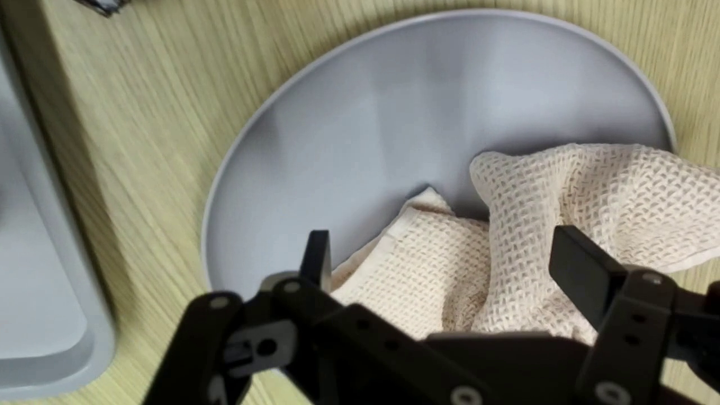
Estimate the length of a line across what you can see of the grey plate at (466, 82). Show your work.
True size: about 20.1 cm
Edges: (208, 200), (623, 55)
Size in the image = sqrt((623 - 208)^2 + (200 - 55)^2) = 440 px
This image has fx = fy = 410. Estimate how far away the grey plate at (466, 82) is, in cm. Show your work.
Distance from the camera = focal length * true size / size in the image = 410 * 20.1 / 440 = 18.7 cm
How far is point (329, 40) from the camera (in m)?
0.181
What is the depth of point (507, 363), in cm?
8.6
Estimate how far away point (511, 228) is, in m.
0.193
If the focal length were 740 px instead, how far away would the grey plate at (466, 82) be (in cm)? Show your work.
Distance from the camera = focal length * true size / size in the image = 740 * 20.1 / 440 = 33.8 cm
